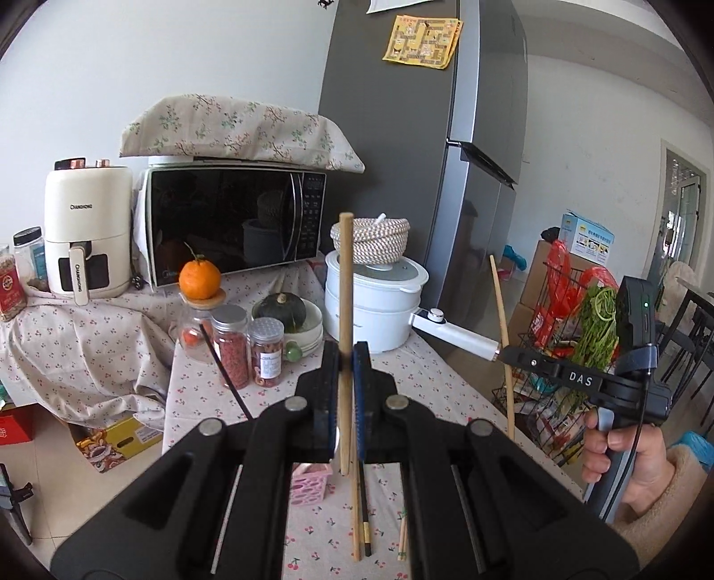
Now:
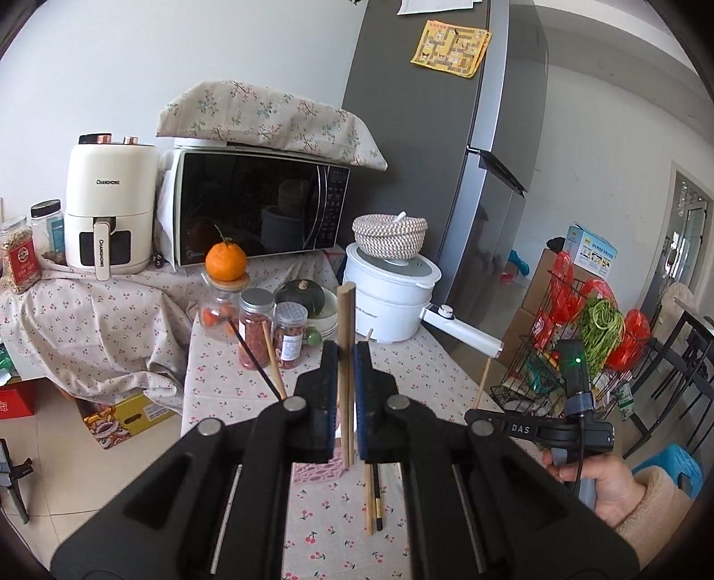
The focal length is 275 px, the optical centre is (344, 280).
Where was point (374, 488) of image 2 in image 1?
[361, 511]
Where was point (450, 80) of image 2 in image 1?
[424, 73]
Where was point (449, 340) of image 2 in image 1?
[443, 345]
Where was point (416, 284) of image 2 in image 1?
[400, 289]
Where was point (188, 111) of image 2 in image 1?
[150, 128]
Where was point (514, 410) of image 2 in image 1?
[518, 413]
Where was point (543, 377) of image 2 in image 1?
[547, 375]
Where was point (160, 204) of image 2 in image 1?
[135, 225]
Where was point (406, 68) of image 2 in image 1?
[378, 67]
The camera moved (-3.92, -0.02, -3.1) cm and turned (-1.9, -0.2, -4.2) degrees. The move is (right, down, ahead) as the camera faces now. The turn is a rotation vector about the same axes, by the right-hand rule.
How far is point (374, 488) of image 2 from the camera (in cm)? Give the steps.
In image 1: (361, 511)
Lens distortion: too large to triangulate
Depth: about 30.5 cm
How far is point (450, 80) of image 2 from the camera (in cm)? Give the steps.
In image 1: (424, 73)
Lens distortion: too large to triangulate
Depth: about 60.9 cm
